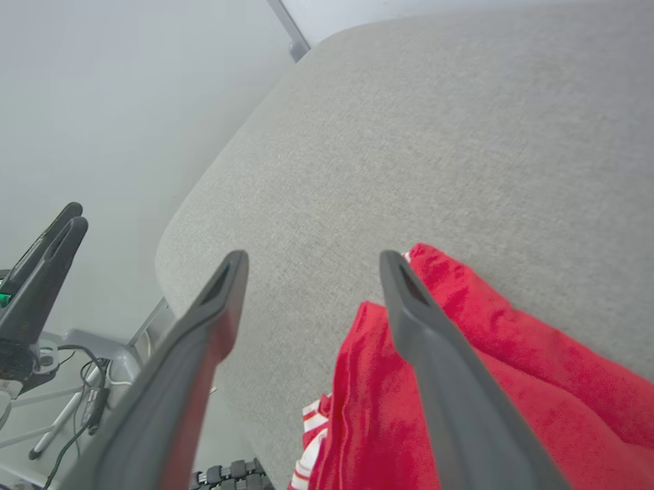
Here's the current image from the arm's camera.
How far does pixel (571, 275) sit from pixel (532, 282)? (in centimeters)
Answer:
2.0 cm
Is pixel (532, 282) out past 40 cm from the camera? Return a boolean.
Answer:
false
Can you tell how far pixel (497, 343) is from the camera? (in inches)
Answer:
7.1 in
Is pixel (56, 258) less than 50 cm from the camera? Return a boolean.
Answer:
true
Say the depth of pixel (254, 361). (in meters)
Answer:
0.303 m
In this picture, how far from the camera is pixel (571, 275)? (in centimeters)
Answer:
20.0 cm
